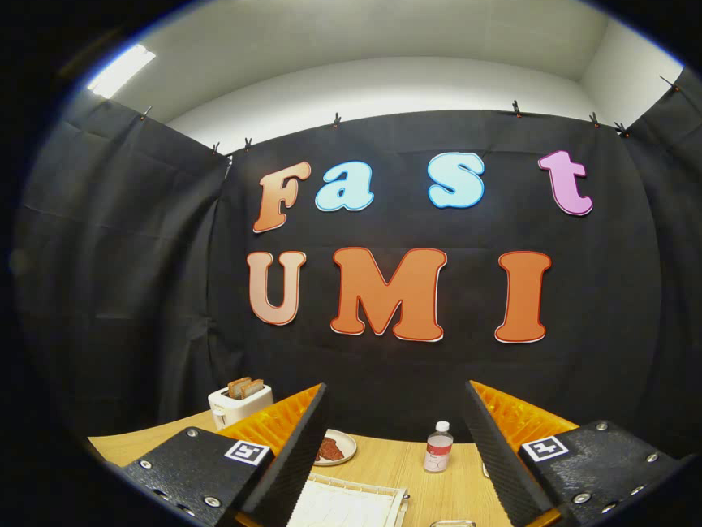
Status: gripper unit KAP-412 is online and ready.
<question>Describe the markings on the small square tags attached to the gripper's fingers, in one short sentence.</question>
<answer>They have black-and-white blocky patterns, like fiducial markers.</answer>
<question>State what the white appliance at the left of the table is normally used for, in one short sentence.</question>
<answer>It is normally used for toasting slices of bread.</answer>
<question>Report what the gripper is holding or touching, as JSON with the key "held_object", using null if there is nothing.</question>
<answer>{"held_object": null}</answer>
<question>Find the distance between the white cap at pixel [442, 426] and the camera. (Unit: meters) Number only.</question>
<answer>0.423</answer>
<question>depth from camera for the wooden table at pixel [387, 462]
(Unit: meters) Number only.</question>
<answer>0.476</answer>
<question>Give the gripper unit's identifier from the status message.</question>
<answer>KAP-412</answer>
